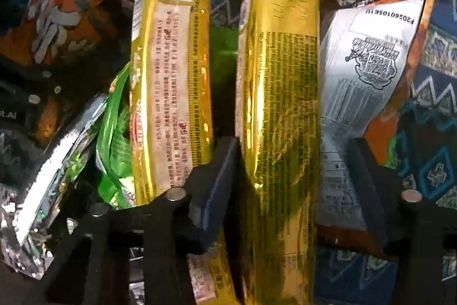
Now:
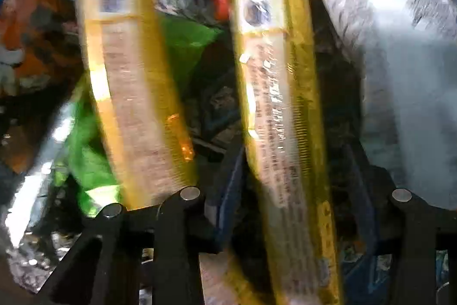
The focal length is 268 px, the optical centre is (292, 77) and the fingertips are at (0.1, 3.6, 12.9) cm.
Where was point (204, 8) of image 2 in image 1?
[231, 19]
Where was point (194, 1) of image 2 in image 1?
[221, 11]
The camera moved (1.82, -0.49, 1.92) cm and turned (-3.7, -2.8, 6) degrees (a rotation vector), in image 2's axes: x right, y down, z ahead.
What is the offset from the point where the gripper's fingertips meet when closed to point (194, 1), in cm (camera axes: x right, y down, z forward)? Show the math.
In image 1: (221, 11)
Lens distortion: too large to triangulate
Depth ≈ 16.8 cm
Right of the camera ≈ -6.7 cm
Down from the camera ≈ -5.2 cm
From the fingertips = (right, down, depth) - fingertips = (-6.7, -5.2, 16.8) - (0.1, 3.6, 12.9) = (-6.8, -8.8, 3.9) cm
Between the fingers? no
